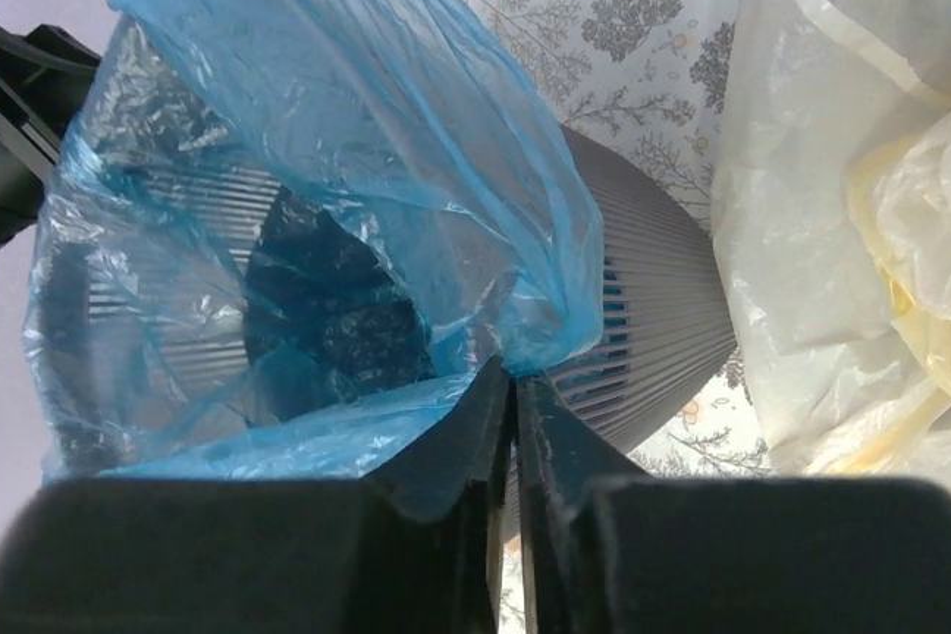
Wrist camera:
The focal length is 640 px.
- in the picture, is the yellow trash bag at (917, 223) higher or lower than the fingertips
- Higher.
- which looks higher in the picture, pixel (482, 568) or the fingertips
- The fingertips.
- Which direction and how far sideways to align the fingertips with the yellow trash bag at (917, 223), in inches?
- Right 6.7 in.
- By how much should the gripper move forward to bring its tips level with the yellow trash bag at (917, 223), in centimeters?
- ~11.2 cm.
